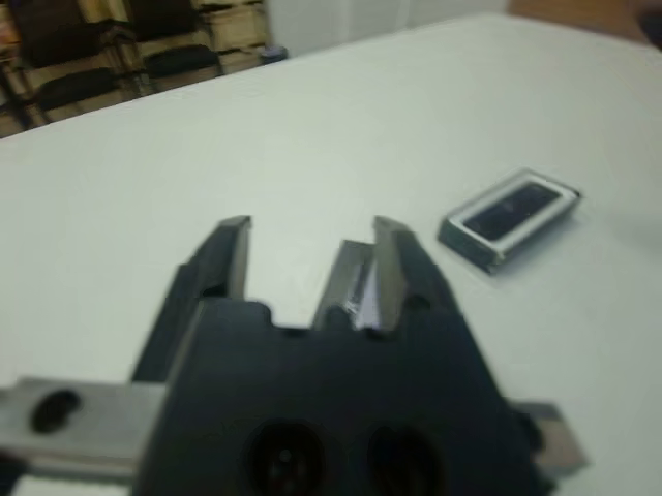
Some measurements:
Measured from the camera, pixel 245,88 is 568 mm away.
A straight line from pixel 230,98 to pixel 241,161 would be 226 mm long.
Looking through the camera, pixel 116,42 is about 1925 mm away.
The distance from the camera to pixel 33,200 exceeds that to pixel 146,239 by 69 mm.
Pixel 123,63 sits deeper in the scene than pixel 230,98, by 1471 mm.
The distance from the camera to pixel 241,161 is 383 mm.
